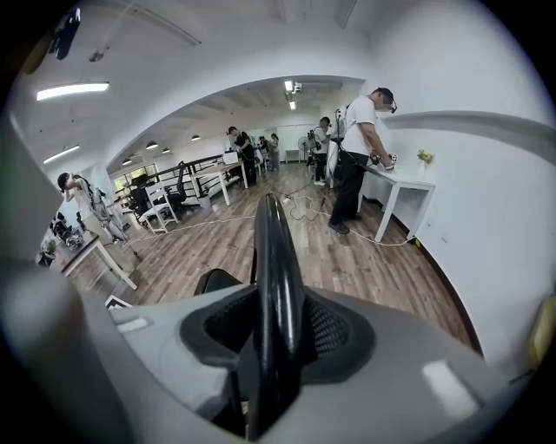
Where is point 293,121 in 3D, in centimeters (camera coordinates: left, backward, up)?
(-66.1, -511.5, 459.9)

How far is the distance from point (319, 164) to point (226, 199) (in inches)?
98.17

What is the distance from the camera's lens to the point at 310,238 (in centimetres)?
160.6

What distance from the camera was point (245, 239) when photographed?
1.703m

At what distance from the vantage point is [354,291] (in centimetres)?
94.8

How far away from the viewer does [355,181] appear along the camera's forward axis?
1329 millimetres

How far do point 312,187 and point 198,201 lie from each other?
2.933m

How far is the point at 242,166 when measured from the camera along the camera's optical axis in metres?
3.408

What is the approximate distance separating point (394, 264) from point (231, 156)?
364.3 centimetres

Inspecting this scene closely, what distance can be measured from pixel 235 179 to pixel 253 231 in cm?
350.3

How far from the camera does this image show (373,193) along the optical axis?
2245 millimetres

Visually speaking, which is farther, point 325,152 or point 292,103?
point 292,103

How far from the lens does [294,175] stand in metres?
4.611

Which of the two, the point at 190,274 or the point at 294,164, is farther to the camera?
the point at 294,164

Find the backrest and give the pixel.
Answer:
(276, 261)

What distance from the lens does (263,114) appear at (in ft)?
16.096

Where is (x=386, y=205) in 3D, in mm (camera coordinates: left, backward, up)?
(-1879, -1911, 285)

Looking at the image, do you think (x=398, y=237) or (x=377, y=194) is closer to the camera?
(x=398, y=237)
